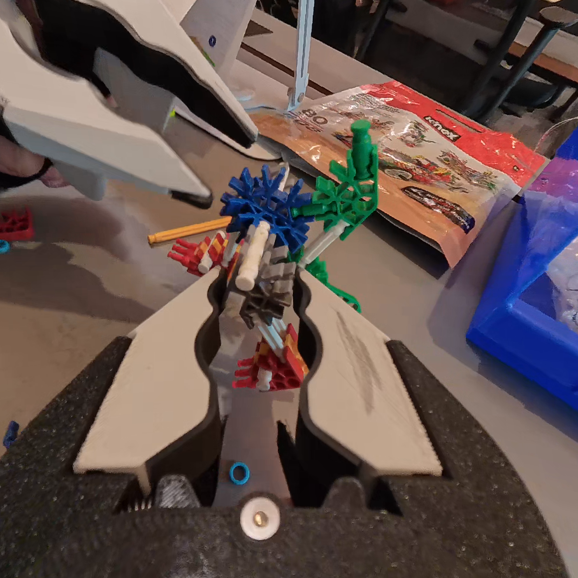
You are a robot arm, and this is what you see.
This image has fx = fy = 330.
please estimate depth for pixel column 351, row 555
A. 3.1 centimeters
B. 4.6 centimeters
B
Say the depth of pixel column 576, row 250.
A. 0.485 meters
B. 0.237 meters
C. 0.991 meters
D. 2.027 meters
B
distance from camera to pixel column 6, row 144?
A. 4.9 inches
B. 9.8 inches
A
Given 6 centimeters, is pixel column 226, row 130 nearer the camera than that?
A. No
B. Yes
A
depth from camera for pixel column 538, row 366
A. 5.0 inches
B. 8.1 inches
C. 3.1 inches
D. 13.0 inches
B
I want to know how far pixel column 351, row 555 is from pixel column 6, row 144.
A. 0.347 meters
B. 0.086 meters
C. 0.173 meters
C
